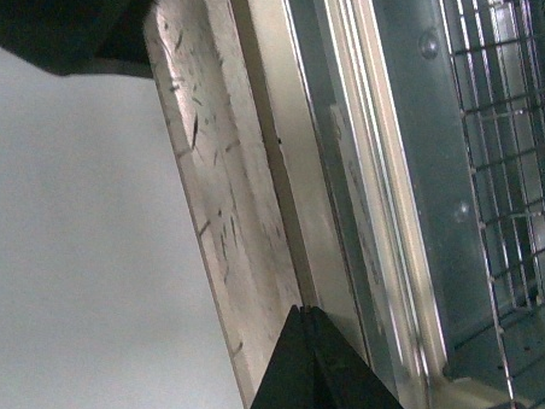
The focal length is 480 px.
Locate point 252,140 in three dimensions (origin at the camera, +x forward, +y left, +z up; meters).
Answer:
(0.095, 0.004, 0.013)

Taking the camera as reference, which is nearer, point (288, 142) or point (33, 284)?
point (288, 142)

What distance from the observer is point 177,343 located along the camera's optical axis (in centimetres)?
24.7

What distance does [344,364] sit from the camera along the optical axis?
0.262 feet

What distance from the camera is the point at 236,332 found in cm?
11.1

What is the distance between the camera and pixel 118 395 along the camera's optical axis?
238 millimetres

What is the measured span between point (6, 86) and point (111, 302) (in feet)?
0.373

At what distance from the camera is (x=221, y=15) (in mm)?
92

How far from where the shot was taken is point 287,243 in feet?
0.320

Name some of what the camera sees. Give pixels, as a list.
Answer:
- oven (404, 155)

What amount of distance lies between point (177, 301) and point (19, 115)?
11.9 cm

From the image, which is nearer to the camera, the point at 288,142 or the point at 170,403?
the point at 288,142

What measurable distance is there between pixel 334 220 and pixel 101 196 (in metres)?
0.168

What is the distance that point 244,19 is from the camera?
89 millimetres

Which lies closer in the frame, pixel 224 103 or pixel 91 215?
pixel 224 103

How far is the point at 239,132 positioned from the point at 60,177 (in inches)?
6.28

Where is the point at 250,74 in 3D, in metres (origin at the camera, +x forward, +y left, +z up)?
(0.091, 0.004, 0.025)

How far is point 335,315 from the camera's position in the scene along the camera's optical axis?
0.100m
